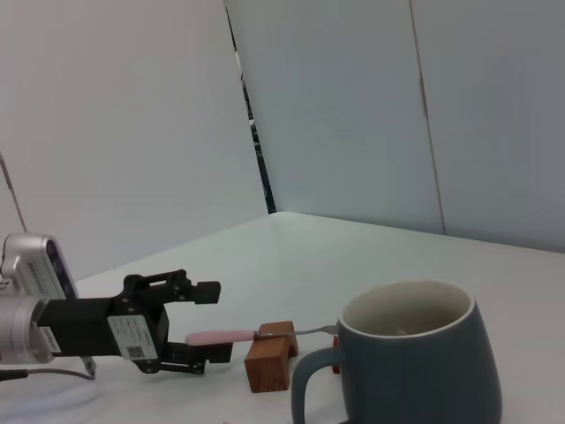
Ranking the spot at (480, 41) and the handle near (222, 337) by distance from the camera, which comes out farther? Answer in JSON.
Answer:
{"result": "spot at (480, 41)"}
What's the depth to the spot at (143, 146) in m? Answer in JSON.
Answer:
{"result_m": 0.90}
